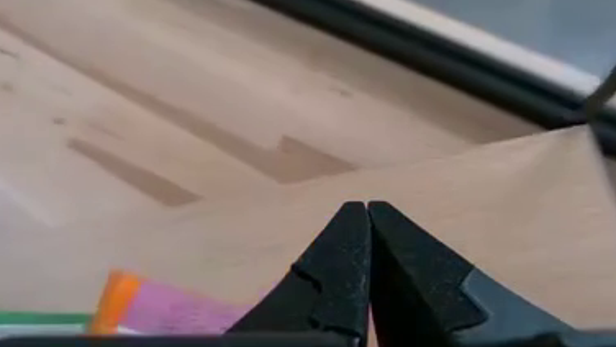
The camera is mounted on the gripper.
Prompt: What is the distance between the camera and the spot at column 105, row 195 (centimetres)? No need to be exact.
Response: 32

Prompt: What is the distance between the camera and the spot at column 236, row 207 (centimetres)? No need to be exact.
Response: 26

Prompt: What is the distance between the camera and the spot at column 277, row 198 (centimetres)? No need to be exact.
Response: 26

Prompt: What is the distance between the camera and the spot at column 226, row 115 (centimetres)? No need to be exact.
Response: 33

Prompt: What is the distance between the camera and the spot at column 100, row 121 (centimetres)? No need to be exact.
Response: 34

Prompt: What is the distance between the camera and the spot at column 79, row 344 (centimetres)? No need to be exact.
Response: 4

